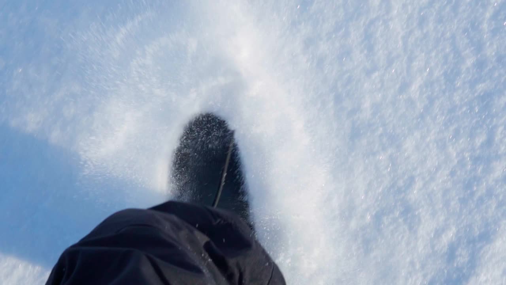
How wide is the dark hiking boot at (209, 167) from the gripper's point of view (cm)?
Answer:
Around 10.0 centimeters.
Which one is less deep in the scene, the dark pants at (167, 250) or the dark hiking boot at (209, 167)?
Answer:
The dark pants.
